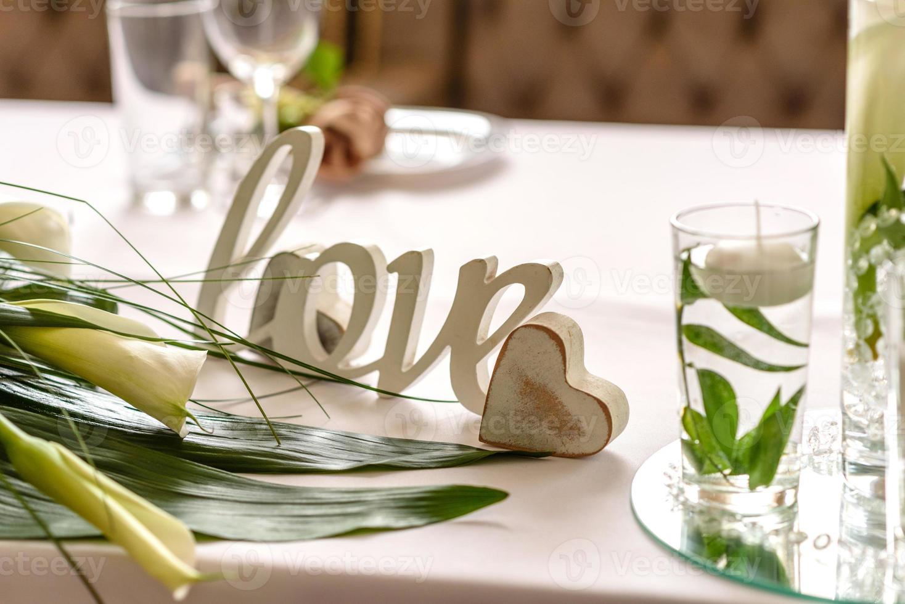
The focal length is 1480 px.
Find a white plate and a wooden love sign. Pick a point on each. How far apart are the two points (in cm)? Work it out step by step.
White plate: pixel (437, 141), depth ≈ 131.3 cm
Wooden love sign: pixel (367, 267), depth ≈ 76.6 cm
Gap across the image ≈ 12.8 cm
Depth gap = 131.3 - 76.6 = 54.7 cm
Straight-line distance = sqrt(gap across the image^2 + depth gap^2) = sqrt(12.8^2 + 54.7^2) = 56.2 cm
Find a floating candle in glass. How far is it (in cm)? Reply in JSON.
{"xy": [743, 350], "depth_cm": 61.3}
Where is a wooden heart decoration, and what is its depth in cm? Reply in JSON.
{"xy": [550, 394], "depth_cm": 69.9}
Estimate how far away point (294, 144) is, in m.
0.809
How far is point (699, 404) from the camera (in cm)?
62.8
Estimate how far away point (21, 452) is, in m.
0.577
